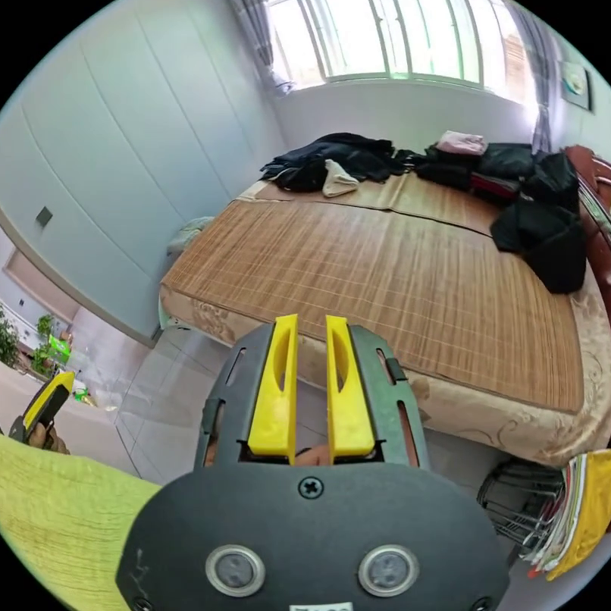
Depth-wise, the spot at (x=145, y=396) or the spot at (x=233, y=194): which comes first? the spot at (x=145, y=396)
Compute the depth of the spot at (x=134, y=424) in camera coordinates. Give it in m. 1.145 meters
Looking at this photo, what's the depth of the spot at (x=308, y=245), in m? 0.838 meters
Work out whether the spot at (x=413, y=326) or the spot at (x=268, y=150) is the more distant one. the spot at (x=268, y=150)
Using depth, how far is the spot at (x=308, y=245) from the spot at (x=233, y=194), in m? 1.471 meters
